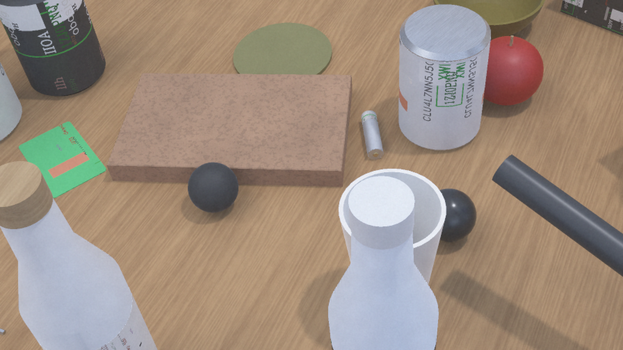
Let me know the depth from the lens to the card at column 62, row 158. The card at column 62, row 158 appears at a camera distance of 27.8 inches.
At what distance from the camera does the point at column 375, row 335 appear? From the viewpoint of this photo, the point at column 375, row 335 is 15.1 inches away.
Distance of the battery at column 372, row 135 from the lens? In camera coordinates, the battery at column 372, row 135 has a depth of 26.6 inches.
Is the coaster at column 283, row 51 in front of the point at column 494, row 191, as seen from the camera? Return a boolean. false
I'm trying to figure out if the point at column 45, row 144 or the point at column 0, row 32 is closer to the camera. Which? Looking at the point at column 45, row 144 and the point at column 0, row 32, what sits nearer the lens is the point at column 45, row 144.
